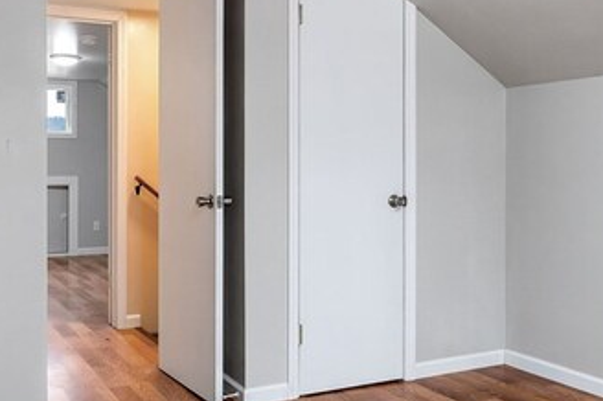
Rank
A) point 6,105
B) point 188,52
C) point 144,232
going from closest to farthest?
point 6,105 → point 188,52 → point 144,232

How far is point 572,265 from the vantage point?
3.67 meters

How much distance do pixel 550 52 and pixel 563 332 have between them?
139cm

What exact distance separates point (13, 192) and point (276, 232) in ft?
3.85

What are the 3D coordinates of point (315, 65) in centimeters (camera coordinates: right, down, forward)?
(6, -65, 344)

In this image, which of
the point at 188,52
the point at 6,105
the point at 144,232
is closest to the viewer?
the point at 6,105

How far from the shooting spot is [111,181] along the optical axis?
482 centimetres

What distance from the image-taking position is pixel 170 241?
3717 millimetres

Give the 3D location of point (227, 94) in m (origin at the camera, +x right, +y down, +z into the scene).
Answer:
(-0.36, -0.52, 3.50)

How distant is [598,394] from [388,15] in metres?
2.07

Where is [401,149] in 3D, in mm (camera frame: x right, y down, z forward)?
(507, -260, 3714)

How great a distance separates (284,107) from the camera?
133 inches

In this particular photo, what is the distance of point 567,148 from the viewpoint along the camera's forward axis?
3.66 metres

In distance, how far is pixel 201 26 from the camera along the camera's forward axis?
131 inches

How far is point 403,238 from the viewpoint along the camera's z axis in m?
3.74

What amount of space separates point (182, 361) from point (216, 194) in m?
0.93

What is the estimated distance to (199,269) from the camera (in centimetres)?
342

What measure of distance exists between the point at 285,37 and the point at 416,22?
0.77 metres

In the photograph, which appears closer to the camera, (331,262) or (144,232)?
(331,262)

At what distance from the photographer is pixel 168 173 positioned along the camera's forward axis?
3696mm

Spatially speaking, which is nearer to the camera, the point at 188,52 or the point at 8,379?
the point at 8,379

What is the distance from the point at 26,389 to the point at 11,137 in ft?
3.34
